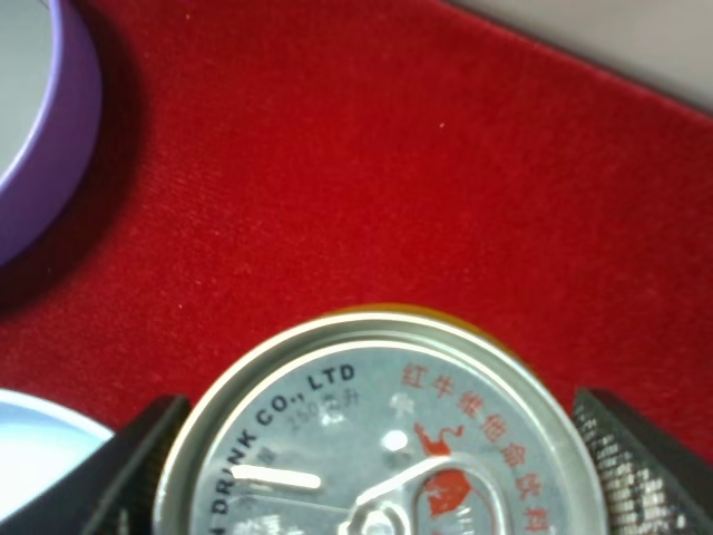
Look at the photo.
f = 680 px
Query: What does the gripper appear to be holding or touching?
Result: It appears to have a drink can between its dark, textured fingers.
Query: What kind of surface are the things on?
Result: A red, fabric-like surface.
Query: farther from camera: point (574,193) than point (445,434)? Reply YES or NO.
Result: YES
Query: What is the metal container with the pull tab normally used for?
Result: It is normally used to hold a beverage for drinking.
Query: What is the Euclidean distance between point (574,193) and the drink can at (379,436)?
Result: Approximately 159 mm
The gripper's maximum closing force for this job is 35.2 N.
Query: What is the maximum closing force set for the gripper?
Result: The maximum closing force is 35.2 N.
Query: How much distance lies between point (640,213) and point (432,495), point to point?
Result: Approximately 164 mm
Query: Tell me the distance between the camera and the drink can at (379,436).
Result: Approximately 99 mm
